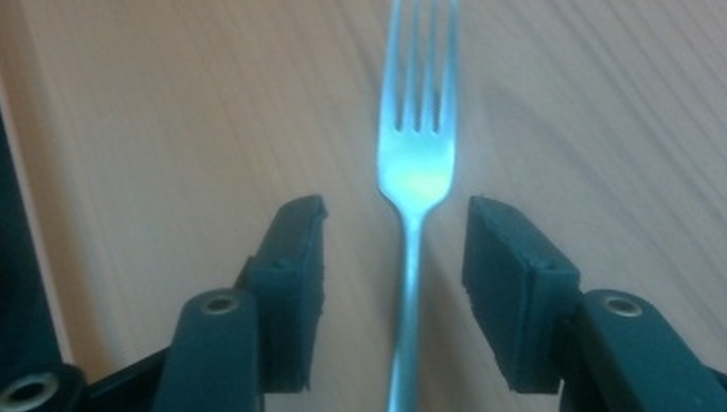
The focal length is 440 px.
distance camera to the fork at (416, 147) (millimetres)	139
direct distance the point at (446, 209)–the fork at (416, 147) (millimetres)	21
camera range to the point at (96, 153) (millimetres)	149
camera depth of the tray at (178, 78) (millimetres)	154
the point at (725, 115) depth (from camera) (millimetres)	139
camera depth of the point at (446, 209) (millimetres)	137
the point at (37, 17) depth (from camera) (millimetres)	163
